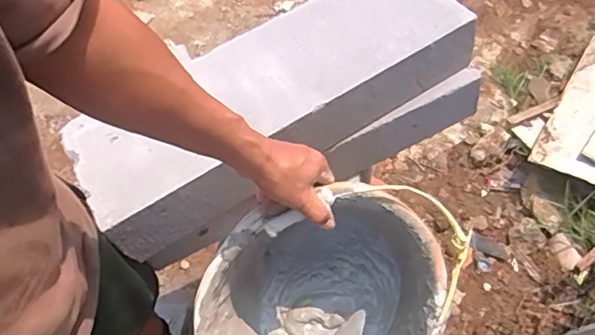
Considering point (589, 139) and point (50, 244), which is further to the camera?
point (589, 139)

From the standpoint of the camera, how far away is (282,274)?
70.1cm

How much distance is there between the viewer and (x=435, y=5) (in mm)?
745

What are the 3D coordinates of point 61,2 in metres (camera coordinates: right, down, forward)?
(-0.145, -0.102, 0.332)

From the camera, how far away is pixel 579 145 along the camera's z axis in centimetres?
118.6

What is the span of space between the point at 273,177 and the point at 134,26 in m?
0.186

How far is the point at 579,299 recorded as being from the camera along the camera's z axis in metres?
1.055

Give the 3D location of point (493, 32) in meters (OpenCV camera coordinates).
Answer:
(0.642, -0.442, 1.575)

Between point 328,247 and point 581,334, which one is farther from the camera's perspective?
point 581,334

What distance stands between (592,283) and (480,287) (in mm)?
250

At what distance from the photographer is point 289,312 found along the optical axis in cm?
68.1

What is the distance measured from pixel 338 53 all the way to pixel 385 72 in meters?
0.075

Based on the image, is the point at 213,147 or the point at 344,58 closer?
the point at 213,147

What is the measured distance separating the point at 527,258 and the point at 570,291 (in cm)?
11.8

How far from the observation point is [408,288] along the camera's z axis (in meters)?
0.608

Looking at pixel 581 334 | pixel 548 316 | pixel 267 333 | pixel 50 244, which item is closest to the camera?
pixel 50 244

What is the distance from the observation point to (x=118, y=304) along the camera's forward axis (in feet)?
2.385

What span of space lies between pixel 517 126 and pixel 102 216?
3.543ft

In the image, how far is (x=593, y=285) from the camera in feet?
3.494

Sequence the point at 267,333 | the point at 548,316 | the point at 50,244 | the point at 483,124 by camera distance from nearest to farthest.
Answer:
the point at 50,244 → the point at 267,333 → the point at 548,316 → the point at 483,124

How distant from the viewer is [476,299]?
111.8 cm

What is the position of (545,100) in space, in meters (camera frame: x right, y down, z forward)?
(0.718, -0.194, 1.375)

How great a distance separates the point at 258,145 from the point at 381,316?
32.7 cm
